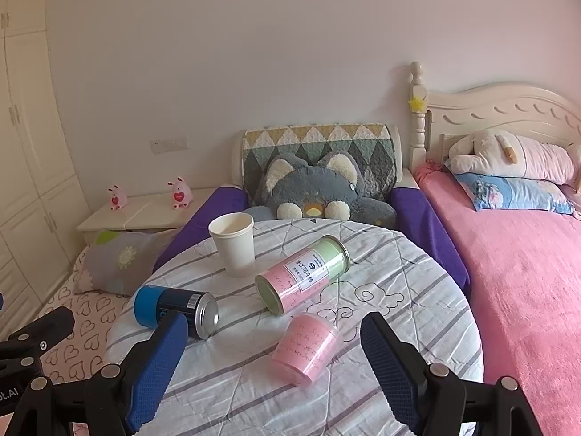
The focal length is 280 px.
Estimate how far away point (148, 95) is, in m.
1.254
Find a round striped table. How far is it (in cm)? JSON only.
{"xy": [260, 429], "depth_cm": 24.0}
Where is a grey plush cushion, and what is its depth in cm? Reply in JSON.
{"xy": [322, 193], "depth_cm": 98.9}
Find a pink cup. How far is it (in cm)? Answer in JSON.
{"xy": [305, 354], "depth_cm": 26.4}
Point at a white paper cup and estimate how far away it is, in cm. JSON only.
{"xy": [233, 244], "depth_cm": 41.8}
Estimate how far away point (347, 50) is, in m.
0.956
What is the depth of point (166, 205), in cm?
141.4
